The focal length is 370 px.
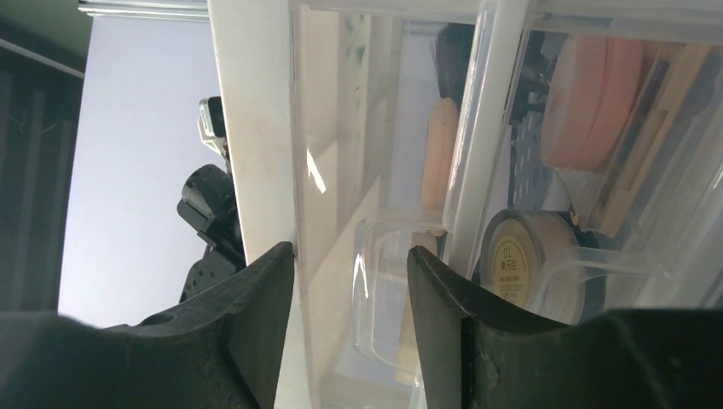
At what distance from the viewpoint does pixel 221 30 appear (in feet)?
0.39

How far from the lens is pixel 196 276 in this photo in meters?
0.40

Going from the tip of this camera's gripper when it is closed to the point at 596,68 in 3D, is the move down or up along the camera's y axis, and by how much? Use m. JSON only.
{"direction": "up", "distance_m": 0.077}

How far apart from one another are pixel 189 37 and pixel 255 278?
2.646ft

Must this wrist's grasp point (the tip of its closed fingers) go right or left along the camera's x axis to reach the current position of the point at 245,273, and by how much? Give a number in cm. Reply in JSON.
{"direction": "left", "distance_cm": 3.0}

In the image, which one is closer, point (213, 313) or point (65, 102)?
point (213, 313)

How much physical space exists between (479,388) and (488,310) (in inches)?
0.77

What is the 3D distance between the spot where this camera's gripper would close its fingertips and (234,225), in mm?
305

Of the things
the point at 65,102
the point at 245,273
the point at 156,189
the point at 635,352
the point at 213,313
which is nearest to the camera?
the point at 635,352

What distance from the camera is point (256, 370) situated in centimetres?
9.3

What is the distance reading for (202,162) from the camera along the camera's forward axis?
75.4 centimetres

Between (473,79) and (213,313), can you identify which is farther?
(473,79)

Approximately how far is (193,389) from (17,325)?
34 mm

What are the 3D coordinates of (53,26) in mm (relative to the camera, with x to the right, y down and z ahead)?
(-1128, -678, 1356)

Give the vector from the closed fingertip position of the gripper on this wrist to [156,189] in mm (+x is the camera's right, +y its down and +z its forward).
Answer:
(-422, -59, 628)

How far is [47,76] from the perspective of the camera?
1.58 metres

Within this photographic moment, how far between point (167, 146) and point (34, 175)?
50.68 inches

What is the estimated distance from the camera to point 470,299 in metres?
0.09

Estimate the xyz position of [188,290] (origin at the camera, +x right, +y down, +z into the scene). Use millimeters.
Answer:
(-185, 90, 403)

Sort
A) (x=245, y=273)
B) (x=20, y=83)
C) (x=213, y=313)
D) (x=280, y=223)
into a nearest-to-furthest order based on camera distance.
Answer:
(x=213, y=313) → (x=245, y=273) → (x=280, y=223) → (x=20, y=83)

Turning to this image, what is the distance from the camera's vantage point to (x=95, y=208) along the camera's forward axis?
808 mm

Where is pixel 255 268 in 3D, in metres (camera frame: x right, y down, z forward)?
(-0.031, 0.018, 0.112)

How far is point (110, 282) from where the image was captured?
31.72 inches

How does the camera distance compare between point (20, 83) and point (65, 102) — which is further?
point (65, 102)

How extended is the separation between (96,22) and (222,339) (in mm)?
990

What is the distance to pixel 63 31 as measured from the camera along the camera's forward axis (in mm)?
1374

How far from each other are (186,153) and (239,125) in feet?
2.31
